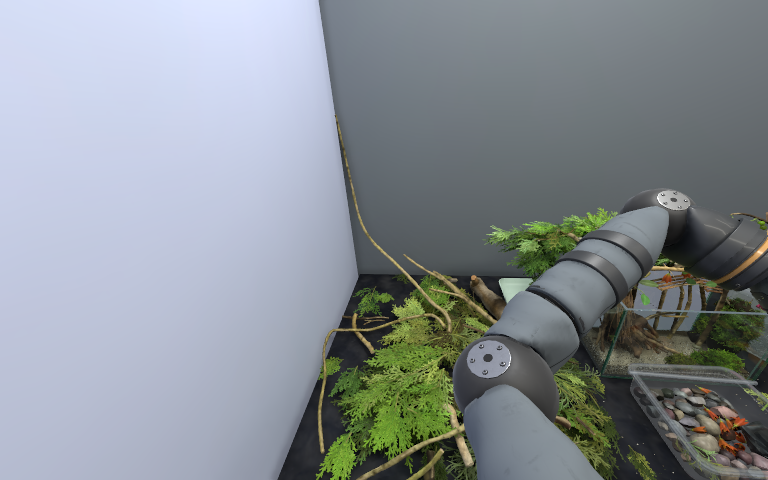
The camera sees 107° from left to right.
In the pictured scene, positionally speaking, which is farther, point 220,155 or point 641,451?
point 641,451

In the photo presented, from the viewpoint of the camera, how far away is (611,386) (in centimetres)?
59.5

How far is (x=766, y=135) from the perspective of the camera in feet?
2.282

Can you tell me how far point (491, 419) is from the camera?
0.191 meters

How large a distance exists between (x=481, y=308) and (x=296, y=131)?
2.034ft

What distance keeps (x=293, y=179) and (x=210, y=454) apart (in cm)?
44.9

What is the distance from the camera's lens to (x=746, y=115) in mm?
684

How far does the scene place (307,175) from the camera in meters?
0.642

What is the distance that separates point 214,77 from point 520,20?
0.683 m

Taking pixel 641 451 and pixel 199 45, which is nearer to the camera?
pixel 199 45

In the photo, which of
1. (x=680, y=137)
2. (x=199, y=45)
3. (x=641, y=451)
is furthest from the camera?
(x=680, y=137)

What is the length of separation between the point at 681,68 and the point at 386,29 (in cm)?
69.5

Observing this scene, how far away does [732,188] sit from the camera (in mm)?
758

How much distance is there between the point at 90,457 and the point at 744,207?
1354 millimetres

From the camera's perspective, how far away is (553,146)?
0.776 m

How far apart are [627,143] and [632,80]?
0.149 m

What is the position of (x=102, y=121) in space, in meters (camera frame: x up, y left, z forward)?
(0.101, 0.240, 0.244)

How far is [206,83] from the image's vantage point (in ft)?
1.170

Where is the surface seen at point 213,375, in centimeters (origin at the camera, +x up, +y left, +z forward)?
(-17.3, 21.8, 36.6)

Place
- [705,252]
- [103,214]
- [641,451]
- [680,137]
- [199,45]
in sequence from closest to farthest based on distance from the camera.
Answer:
[103,214] → [705,252] → [199,45] → [641,451] → [680,137]

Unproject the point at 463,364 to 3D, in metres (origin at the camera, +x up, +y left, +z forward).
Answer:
(-0.102, -0.065, 0.236)

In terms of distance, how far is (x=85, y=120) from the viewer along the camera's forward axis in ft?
0.762

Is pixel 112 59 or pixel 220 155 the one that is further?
pixel 220 155
